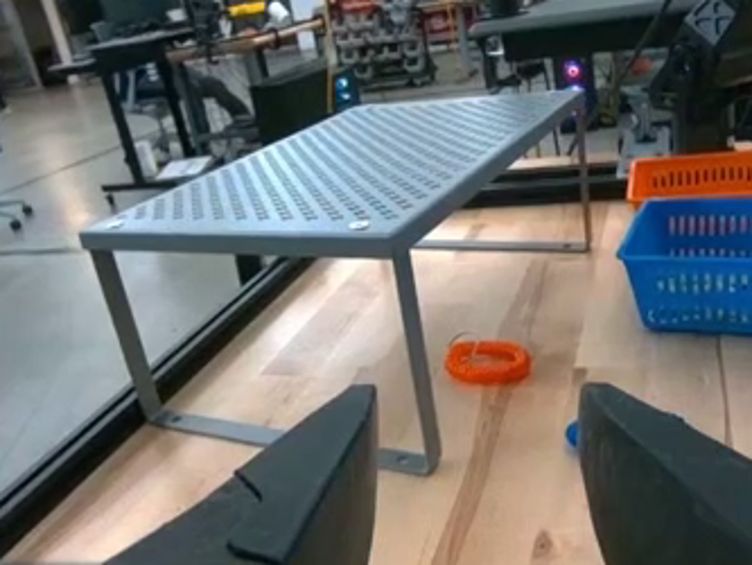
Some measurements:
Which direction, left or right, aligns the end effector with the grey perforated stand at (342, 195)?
Left
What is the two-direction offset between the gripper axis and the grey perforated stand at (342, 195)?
Left by 5.2 cm, then down by 3.9 cm
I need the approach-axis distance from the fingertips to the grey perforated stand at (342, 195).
30.5 cm
